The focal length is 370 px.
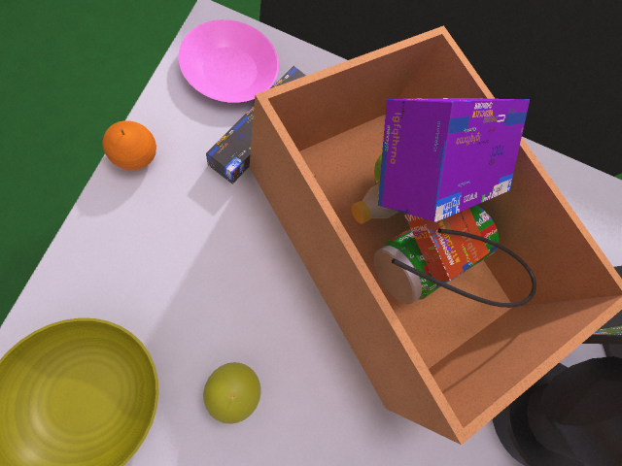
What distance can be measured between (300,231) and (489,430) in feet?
1.23

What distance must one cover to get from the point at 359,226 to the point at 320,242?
148mm

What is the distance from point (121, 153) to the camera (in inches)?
17.72

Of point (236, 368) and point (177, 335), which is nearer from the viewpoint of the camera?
point (236, 368)

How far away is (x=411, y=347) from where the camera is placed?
0.33m

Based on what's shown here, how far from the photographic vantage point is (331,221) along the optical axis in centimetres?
35.0

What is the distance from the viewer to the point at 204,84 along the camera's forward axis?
542 millimetres

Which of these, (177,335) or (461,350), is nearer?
(177,335)

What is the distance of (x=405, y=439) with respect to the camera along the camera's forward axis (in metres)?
0.47

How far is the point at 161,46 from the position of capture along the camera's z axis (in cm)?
160.2

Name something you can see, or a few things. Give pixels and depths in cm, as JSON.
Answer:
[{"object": "plate", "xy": [228, 60], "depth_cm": 56.9}, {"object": "bowl", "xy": [76, 396], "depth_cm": 41.2}, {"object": "box", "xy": [448, 247], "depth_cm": 41.9}]

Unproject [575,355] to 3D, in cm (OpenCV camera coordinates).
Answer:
(40.1, 18.6, 55.3)

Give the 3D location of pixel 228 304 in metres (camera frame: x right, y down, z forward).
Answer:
(-0.107, 0.093, 0.475)

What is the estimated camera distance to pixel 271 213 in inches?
20.47

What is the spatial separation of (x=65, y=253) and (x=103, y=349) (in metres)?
0.13

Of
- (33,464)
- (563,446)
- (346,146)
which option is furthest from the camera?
(346,146)

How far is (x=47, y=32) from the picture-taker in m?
1.51

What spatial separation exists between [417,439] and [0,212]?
152.9 cm
